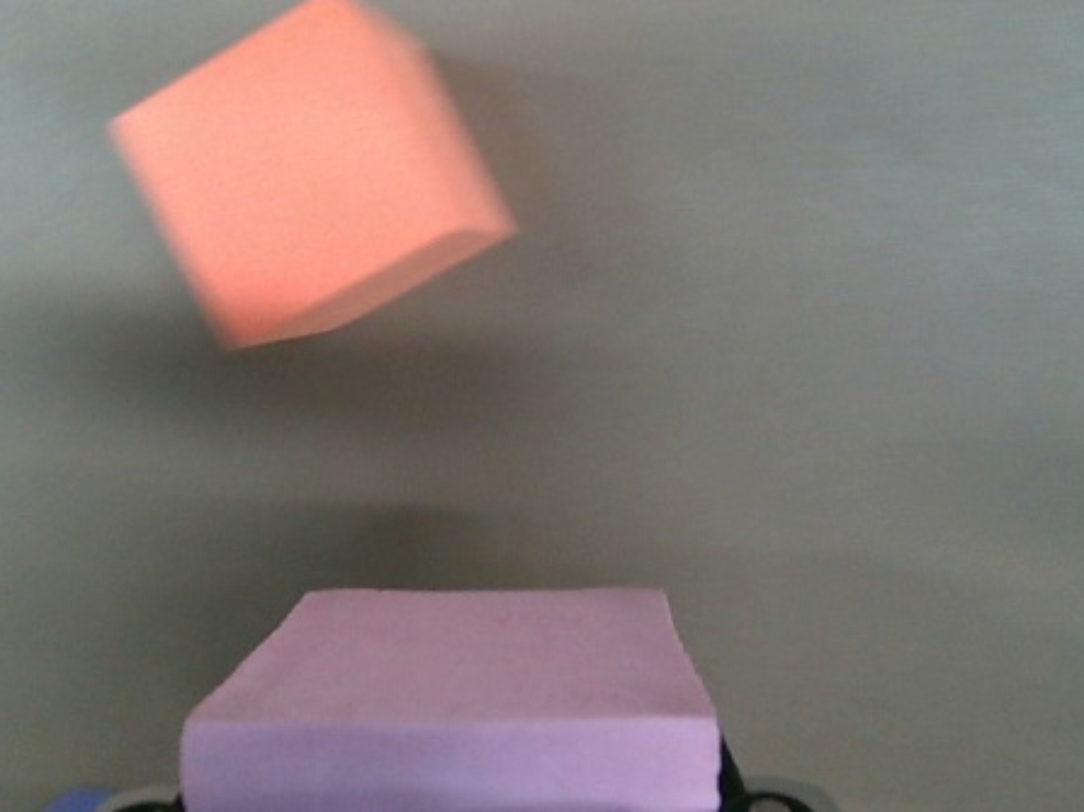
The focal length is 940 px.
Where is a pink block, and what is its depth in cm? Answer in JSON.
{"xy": [431, 771], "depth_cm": 11.0}
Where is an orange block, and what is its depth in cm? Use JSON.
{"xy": [307, 168], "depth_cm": 20.5}
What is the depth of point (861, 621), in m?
0.26
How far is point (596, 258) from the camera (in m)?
0.26
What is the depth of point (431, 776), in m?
0.11
